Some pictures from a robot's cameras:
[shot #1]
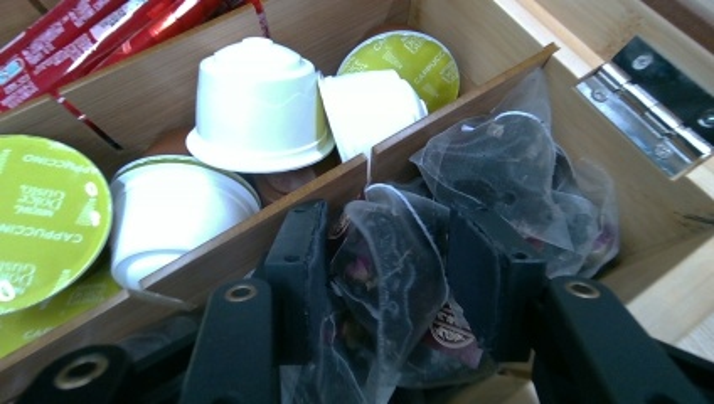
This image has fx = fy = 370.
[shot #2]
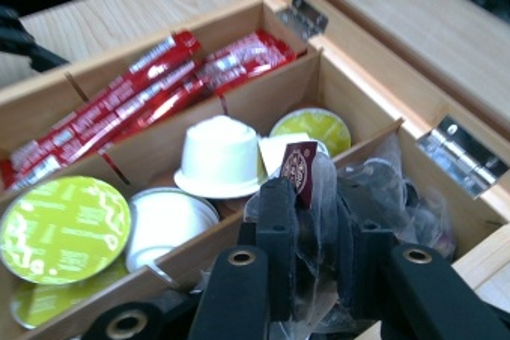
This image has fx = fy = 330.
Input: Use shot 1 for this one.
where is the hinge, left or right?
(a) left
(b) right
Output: b
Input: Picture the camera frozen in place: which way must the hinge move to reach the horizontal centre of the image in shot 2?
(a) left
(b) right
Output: a
